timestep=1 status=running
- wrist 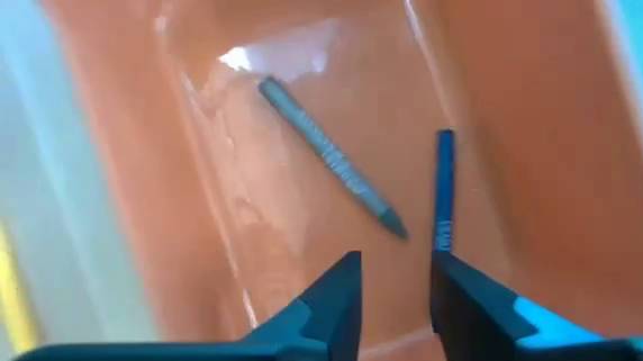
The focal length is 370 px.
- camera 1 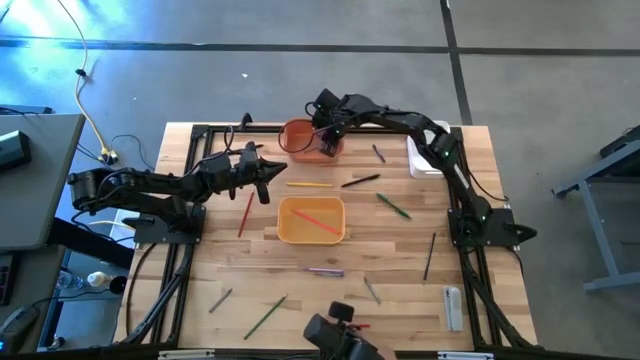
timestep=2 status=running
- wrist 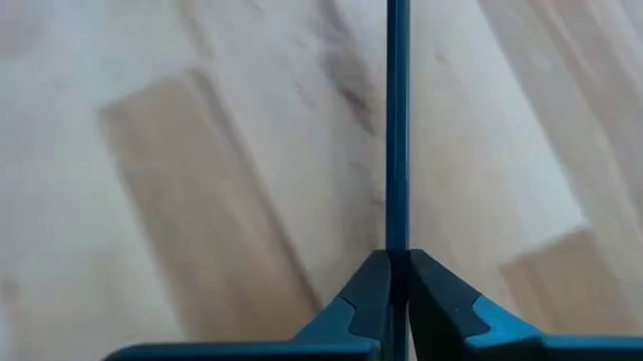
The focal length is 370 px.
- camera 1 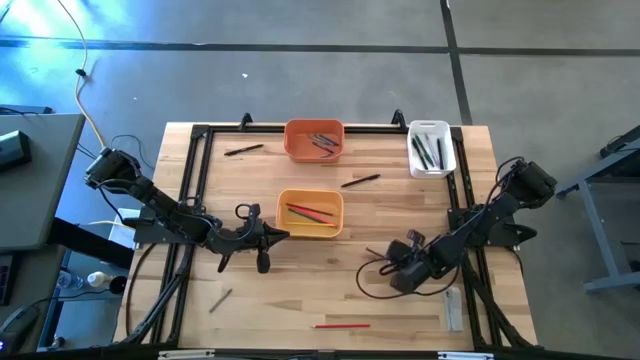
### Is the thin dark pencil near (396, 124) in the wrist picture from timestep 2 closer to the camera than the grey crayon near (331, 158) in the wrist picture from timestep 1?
yes

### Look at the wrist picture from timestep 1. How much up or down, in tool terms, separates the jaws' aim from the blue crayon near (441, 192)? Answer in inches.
0.2 up

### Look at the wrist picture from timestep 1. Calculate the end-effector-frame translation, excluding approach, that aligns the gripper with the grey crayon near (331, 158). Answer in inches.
1.0 left; 0.7 up

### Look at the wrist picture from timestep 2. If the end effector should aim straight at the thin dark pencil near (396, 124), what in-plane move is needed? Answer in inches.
0.1 left; 1.5 up

